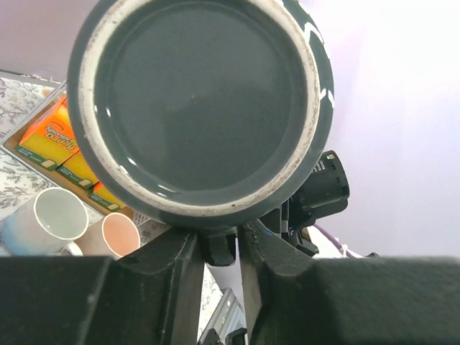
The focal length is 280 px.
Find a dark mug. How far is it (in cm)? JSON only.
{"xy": [202, 100], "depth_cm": 8.5}
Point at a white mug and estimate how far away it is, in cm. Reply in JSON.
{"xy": [58, 213], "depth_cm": 46.0}
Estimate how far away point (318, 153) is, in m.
0.088
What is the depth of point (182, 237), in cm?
9.7
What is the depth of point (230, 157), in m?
0.088
